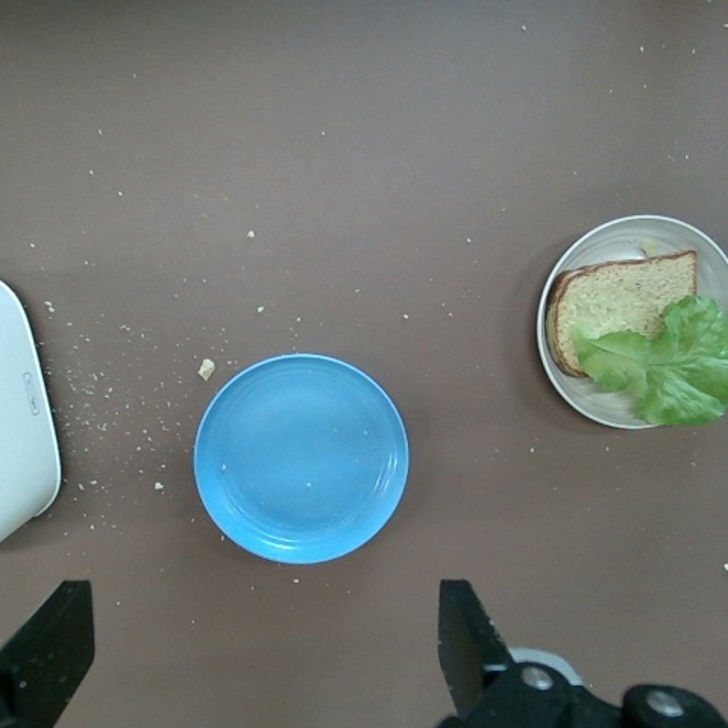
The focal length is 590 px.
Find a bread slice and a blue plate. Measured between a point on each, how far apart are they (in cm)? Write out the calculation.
Bread slice: at (601, 299), depth ≈ 53.8 cm
Blue plate: at (302, 440), depth ≈ 55.7 cm
Gap in the image plane ≈ 30.5 cm
Depth gap = 55.7 - 53.8 = 1.9 cm
Distance = √(gap in the image plane² + depth gap²) = √(30.5² + 1.9²) = 30.6 cm
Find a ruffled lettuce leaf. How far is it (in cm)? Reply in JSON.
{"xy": [683, 375], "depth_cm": 53.1}
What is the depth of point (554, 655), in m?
0.595
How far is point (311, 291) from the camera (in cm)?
55.0
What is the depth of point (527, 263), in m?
0.555
